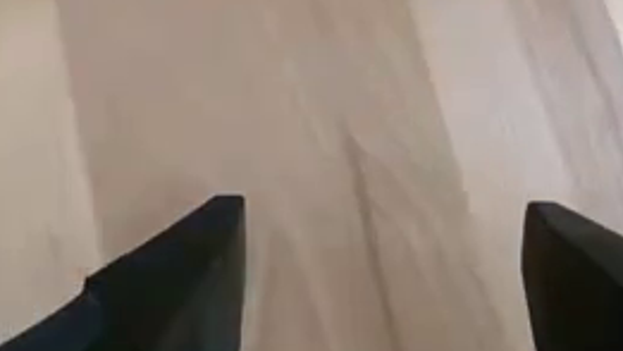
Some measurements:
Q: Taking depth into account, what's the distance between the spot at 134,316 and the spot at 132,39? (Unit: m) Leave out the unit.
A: 0.15
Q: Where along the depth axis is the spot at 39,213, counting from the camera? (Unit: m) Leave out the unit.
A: 0.21
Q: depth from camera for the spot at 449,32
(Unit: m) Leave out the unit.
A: 0.20
